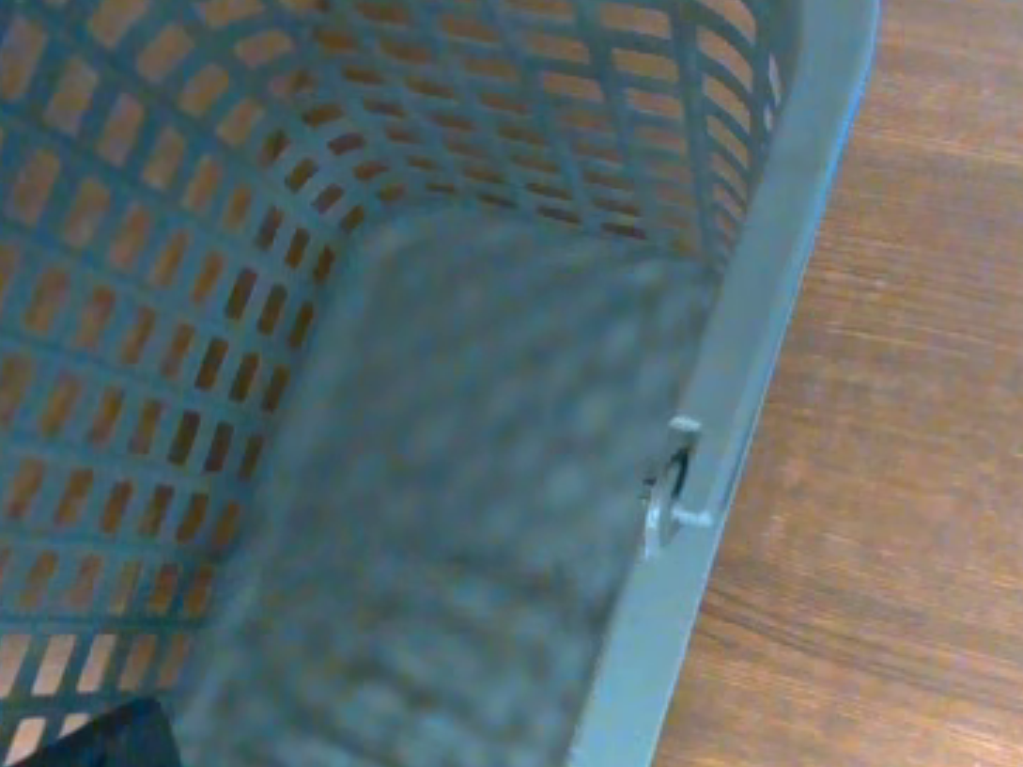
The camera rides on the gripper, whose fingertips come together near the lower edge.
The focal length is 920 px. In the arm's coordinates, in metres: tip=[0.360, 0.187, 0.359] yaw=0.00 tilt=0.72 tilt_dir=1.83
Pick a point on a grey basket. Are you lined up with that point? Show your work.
Grey basket: at (280, 212)
Spot straight below the gripper: (791, 663)
Offset right in the picture ≈ -0.241 m
Offset up in the picture ≈ 0.215 m
Picture right, in the arm's axes = (cos(yaw), sin(yaw)) = (cos(0.00), sin(0.00)) = (1.000, 0.000)
Picture up, in the arm's axes = (-sin(yaw), cos(yaw)) = (0.000, 1.000)
Move = offset right · picture right + offset up · picture up = -0.241 · (1.000, 0.000) + 0.215 · (0.000, 1.000) = (-0.241, 0.215) m
New position = tip + move = (0.360, 0.187) + (-0.241, 0.215) = (0.119, 0.402) m
Distance to move = √((-0.241)² + 0.215²) = 0.323 m
Lined up (within 0.02 m)? 0.323 ≥ 0.02, so no
